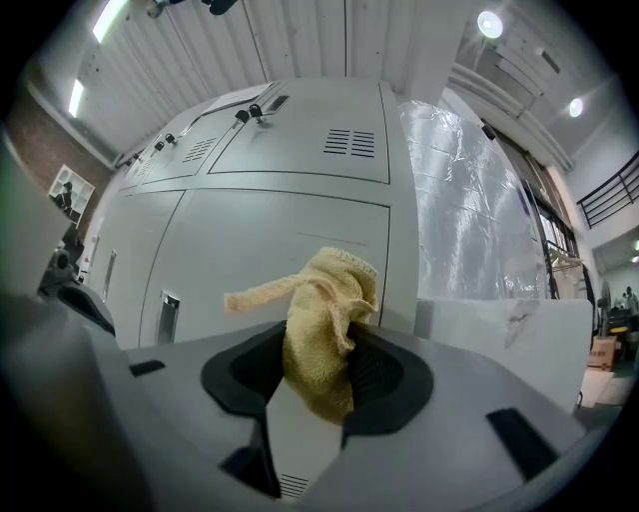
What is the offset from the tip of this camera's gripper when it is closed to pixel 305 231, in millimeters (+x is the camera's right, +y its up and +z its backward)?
(-7, 73, -38)

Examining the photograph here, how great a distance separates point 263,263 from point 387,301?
0.387 feet

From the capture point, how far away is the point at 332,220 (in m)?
0.14

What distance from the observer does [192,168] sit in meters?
0.20

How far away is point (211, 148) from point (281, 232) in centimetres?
25.0

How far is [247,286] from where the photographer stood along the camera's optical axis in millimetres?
132

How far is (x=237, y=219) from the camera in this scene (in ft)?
0.51

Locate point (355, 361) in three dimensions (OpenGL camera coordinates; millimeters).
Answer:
(21, -65, -77)

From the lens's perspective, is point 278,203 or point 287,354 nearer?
point 287,354

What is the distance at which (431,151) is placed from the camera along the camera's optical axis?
0.27 metres

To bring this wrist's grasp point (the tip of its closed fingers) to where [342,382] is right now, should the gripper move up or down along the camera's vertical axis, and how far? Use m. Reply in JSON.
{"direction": "down", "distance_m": 0.032}

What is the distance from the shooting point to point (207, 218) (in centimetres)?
16.1

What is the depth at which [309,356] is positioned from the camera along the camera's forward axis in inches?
3.00

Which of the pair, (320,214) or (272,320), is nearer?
(272,320)

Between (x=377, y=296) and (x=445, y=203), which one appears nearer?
(x=377, y=296)

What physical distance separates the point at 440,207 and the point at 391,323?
0.24 meters

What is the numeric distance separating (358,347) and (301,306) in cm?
4.2

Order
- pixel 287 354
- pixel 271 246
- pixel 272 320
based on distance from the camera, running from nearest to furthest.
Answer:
pixel 287 354, pixel 272 320, pixel 271 246

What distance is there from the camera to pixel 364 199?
0.492 feet

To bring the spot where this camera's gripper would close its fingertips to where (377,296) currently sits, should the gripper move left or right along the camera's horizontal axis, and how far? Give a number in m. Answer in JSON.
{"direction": "right", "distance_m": 0.057}

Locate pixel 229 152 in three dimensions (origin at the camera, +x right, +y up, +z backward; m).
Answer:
(-0.149, 0.164, -0.199)

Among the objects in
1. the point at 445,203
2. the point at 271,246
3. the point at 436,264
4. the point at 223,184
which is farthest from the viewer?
the point at 445,203

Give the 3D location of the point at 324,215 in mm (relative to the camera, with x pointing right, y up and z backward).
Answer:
(5, 37, -147)

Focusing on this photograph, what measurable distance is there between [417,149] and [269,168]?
0.33 metres

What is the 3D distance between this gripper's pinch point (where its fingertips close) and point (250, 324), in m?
0.06

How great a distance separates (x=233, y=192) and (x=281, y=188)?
0.07m

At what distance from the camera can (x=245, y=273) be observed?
0.14 metres
